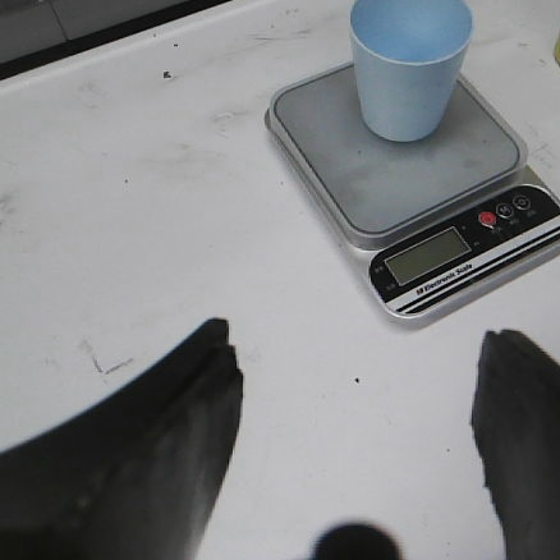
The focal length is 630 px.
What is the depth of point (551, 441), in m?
0.090
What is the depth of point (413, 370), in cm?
38.1
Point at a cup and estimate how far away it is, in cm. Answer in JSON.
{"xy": [412, 26], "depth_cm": 41.4}
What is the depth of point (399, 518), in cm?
33.6
